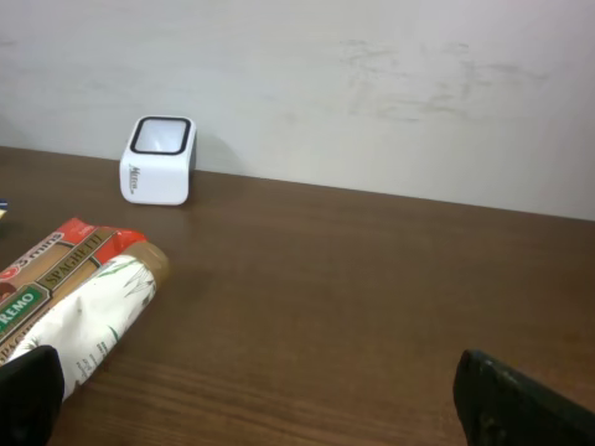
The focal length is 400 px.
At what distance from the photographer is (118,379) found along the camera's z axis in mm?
283

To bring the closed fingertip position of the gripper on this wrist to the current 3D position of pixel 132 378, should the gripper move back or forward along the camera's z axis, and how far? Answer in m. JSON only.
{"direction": "forward", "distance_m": 0.191}

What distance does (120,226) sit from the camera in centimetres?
47.1

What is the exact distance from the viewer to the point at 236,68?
56.8cm

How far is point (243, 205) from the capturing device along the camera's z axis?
55.4 cm

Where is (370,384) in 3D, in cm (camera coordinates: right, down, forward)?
(5.4, 12.3, 31.1)

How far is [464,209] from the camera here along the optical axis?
61.3cm

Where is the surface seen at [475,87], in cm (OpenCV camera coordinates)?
(23.2, -17.9, 55.1)

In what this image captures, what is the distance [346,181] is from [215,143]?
0.700 feet

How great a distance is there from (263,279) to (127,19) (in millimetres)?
431

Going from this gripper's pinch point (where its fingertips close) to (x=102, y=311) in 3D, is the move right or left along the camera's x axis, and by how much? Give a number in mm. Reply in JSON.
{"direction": "left", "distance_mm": 137}

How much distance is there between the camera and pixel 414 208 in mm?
596

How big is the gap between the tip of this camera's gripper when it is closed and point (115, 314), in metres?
0.24

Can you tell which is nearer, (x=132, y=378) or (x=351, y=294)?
(x=132, y=378)

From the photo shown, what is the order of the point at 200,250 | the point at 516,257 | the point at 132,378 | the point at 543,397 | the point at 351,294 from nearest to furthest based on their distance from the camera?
1. the point at 543,397
2. the point at 132,378
3. the point at 351,294
4. the point at 200,250
5. the point at 516,257

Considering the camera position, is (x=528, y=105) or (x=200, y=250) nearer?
(x=200, y=250)

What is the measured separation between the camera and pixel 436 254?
1.611ft

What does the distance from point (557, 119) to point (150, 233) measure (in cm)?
54.5

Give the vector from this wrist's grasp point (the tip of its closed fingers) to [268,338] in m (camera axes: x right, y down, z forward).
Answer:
(-0.015, 0.063, 0.245)

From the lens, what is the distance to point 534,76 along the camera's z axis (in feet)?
1.77

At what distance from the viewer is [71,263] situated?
33.3 centimetres

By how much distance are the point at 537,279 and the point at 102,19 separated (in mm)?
658

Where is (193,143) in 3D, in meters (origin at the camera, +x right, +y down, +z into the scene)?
(-0.147, -0.113, 0.556)

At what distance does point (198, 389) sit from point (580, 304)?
391 mm

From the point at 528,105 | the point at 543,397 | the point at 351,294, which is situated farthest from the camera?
the point at 528,105

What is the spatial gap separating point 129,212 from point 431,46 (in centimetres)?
44.6
